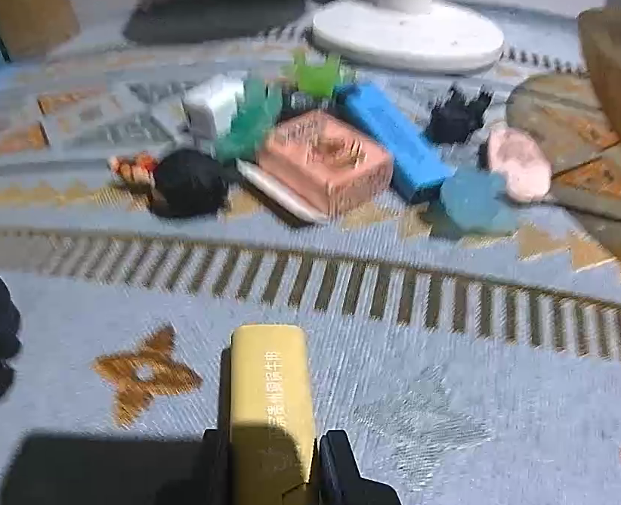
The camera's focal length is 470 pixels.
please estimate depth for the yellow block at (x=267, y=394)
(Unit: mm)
125 mm

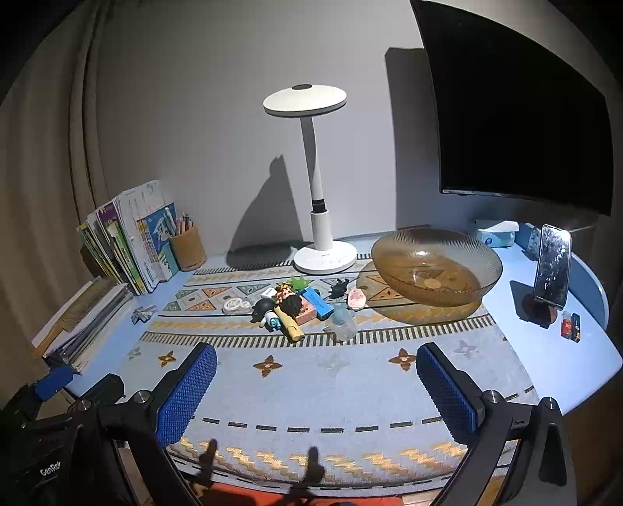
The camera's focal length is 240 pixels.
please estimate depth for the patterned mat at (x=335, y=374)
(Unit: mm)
309 mm

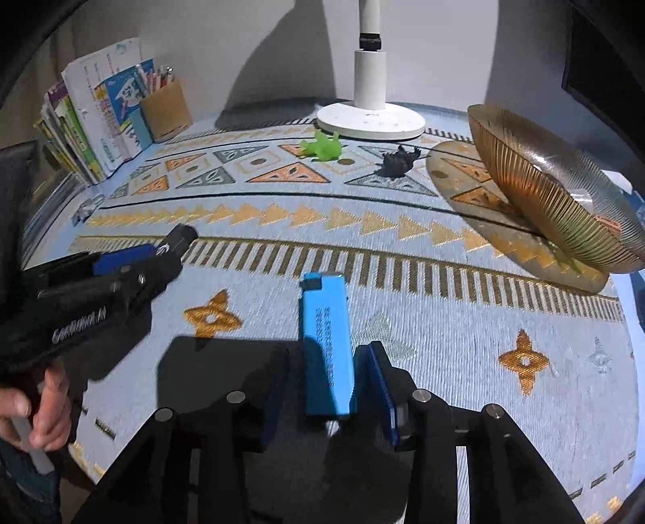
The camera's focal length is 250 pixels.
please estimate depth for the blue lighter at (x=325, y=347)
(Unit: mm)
117 mm

